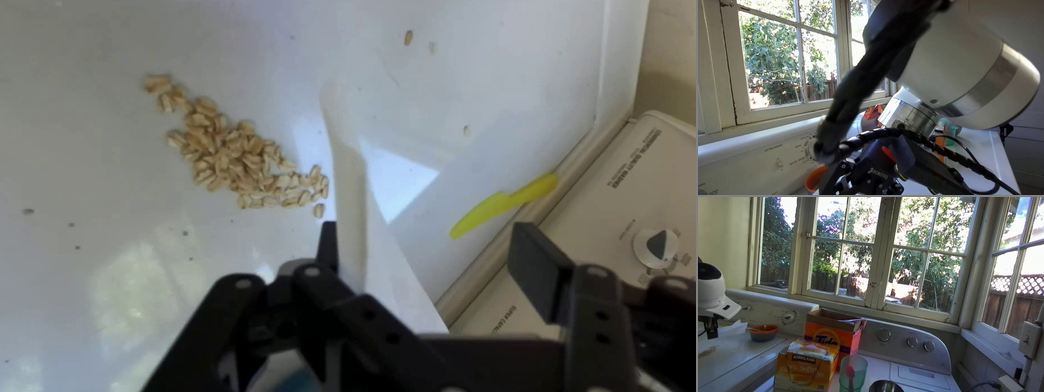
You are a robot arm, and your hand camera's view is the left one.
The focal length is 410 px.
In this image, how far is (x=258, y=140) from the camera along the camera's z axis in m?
0.192

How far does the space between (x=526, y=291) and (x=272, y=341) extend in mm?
94

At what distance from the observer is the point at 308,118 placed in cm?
20.6

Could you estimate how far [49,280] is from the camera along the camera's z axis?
0.162 m

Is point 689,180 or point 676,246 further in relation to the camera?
point 689,180

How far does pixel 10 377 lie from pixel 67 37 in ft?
0.449

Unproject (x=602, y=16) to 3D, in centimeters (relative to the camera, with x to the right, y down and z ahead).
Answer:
(22.4, -15.8, 36.4)

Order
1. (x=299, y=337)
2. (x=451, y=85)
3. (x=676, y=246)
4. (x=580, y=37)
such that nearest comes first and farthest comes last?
(x=299, y=337) < (x=451, y=85) < (x=580, y=37) < (x=676, y=246)

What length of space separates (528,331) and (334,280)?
322mm

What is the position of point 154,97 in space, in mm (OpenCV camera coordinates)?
(-74, -38, 159)

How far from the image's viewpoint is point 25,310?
0.529 ft

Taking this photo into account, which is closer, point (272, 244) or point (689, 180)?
point (272, 244)

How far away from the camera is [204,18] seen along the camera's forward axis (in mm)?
159

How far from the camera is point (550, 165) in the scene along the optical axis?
415mm

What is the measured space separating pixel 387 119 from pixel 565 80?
8.48 inches

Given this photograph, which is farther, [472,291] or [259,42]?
[472,291]

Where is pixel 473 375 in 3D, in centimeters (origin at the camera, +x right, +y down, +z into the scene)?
(2.5, 3.5, 8.1)

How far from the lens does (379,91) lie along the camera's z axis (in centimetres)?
22.9

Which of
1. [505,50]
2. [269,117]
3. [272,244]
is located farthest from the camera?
[505,50]

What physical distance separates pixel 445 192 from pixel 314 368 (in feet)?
0.717

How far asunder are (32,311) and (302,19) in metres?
0.163

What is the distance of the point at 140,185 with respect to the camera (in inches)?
6.64

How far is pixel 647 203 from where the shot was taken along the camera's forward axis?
41.3 centimetres
